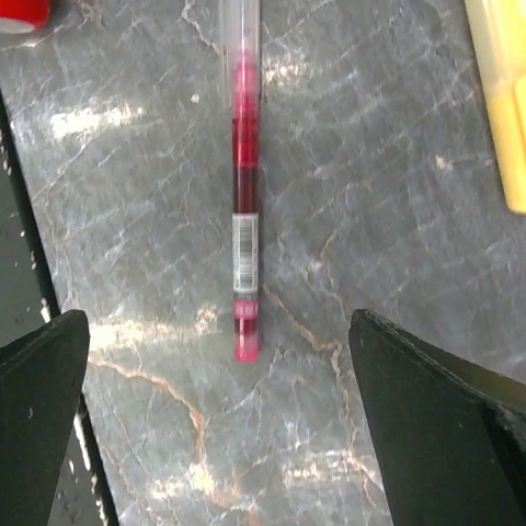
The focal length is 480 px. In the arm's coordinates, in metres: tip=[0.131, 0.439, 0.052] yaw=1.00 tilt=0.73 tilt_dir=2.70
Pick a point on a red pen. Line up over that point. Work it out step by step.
Red pen: pixel (247, 65)
Going straight down, the gripper lands at: (230, 292)
Error right in the image ≈ 0.006 m
Error up in the image ≈ 0.085 m
Image right, in the arm's axes = (cos(yaw), sin(yaw)) = (cos(1.00), sin(1.00)) = (0.540, 0.841)
Image up, in the arm's axes = (-sin(yaw), cos(yaw)) = (-0.841, 0.540)
Move = error right · image right + error up · image up = 0.006 · (0.540, 0.841) + 0.085 · (-0.841, 0.540) = (-0.068, 0.051) m
New position = tip + move = (0.131, 0.439) + (-0.068, 0.051) = (0.063, 0.490) m
Length of the move = √((-0.068)² + 0.051²) = 0.085 m
Lined up before the move (within 0.02 m)? 0.085 ≥ 0.02, so no
